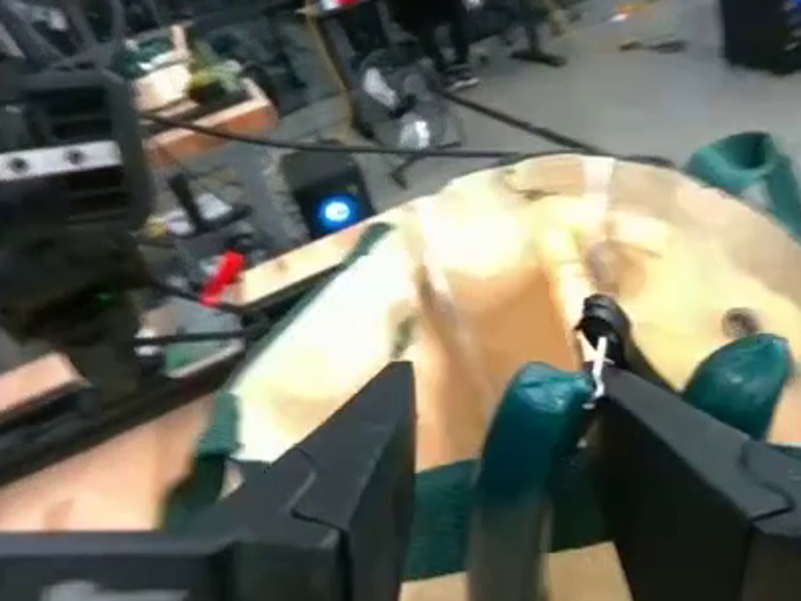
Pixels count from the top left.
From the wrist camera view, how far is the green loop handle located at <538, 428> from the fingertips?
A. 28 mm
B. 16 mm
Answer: B
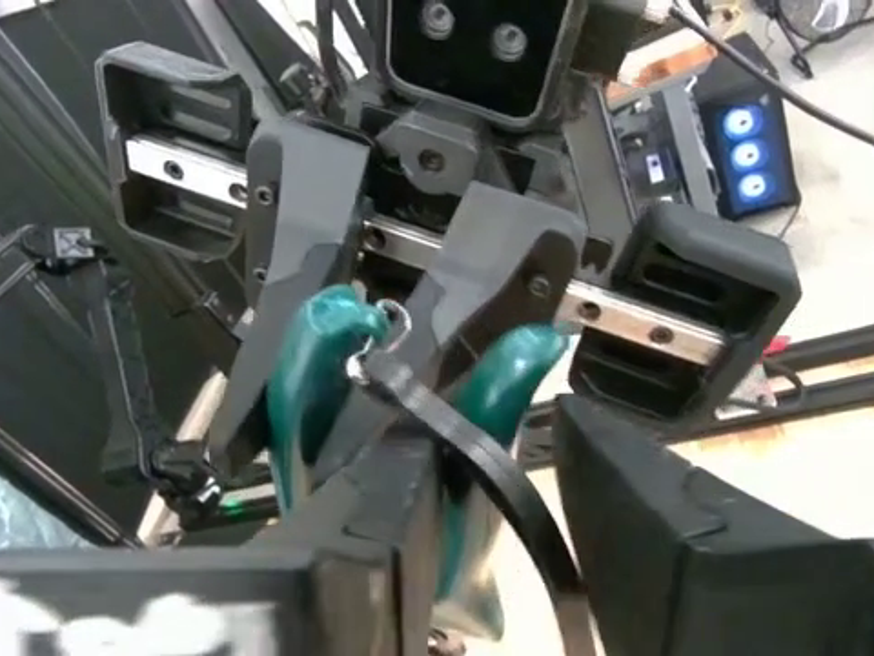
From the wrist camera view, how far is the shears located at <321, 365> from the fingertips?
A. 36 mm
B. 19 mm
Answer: A
